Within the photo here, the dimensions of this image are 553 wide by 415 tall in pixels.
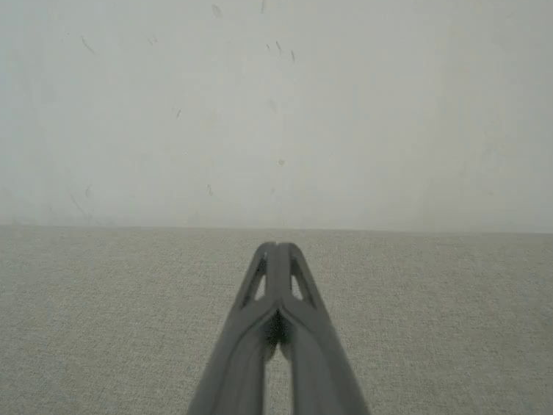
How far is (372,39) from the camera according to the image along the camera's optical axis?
17.81 inches

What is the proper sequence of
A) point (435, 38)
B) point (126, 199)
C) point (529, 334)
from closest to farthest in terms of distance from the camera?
point (529, 334) → point (435, 38) → point (126, 199)

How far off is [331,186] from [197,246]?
0.245 meters

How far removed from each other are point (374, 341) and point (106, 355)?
0.201 m

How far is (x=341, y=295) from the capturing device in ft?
1.045

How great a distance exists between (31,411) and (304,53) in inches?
18.06

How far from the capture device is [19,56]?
535mm

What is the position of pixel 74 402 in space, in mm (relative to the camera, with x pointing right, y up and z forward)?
(-133, -128, 236)

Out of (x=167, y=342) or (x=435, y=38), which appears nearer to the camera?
(x=167, y=342)

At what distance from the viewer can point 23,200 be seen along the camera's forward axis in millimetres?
682

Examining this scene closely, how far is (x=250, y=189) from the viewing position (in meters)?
0.589

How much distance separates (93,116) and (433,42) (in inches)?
19.82

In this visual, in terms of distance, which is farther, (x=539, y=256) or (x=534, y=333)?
(x=539, y=256)

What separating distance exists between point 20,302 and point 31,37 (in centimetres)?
40.3

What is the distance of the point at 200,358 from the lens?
10.35 inches

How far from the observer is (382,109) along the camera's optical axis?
49.4 centimetres

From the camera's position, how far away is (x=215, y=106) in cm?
52.9

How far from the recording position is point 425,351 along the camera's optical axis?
0.259m

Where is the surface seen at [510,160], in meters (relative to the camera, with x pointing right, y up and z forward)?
(0.329, 0.066, 0.499)

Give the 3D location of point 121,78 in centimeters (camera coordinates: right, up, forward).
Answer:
(-22.8, 18.9, 52.9)

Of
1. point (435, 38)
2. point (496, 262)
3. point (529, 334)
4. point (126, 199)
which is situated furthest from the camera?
point (126, 199)

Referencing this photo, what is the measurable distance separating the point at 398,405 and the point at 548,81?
44.8 cm
